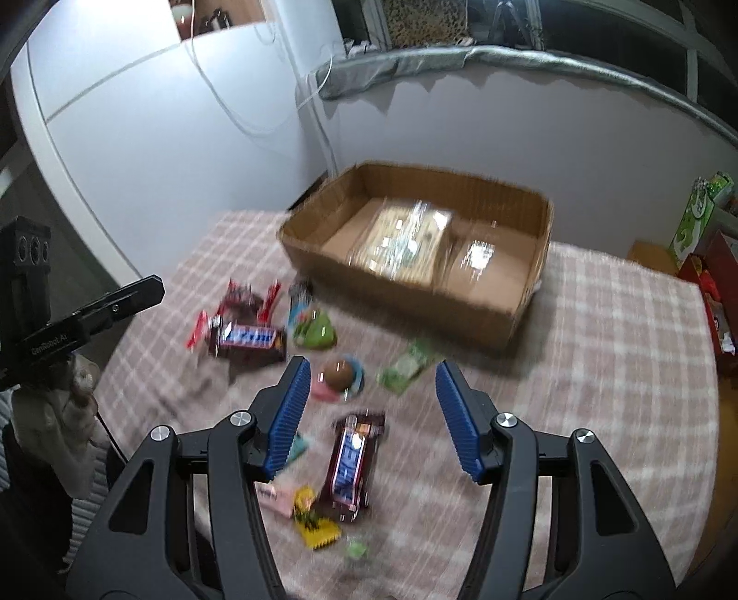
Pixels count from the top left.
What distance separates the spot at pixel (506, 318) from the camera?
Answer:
0.175 m.
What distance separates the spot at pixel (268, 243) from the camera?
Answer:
0.398 m.
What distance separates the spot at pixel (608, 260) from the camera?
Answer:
0.244 m.
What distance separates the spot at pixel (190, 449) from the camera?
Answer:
0.061 m.
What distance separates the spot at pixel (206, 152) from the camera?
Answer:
0.457 m.
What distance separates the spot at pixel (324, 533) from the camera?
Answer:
0.144 m.
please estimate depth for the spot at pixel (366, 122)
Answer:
Depth: 0.665 m.
